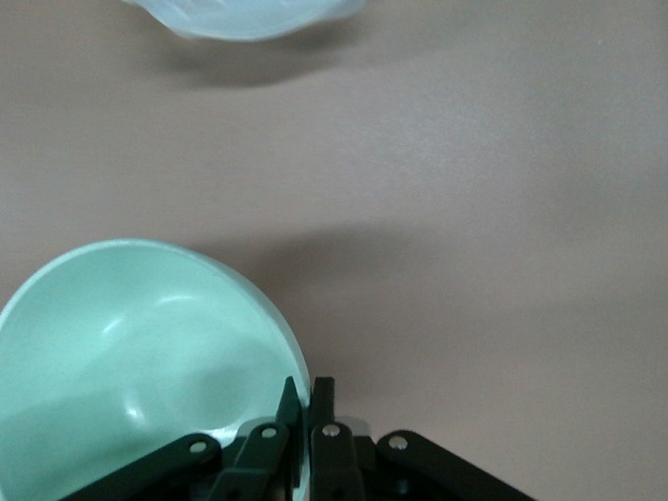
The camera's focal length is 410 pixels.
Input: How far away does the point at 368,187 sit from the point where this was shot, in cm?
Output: Approximately 23.7 cm.
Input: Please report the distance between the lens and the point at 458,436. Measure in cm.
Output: I'd estimate 25.6 cm.
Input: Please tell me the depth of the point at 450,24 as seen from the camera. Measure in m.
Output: Somewhere near 0.225 m.
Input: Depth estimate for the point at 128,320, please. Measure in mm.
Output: 189 mm, roughly.
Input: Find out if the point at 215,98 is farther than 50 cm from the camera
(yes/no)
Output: no
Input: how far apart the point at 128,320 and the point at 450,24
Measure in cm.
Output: Around 23.0 cm, point to point.
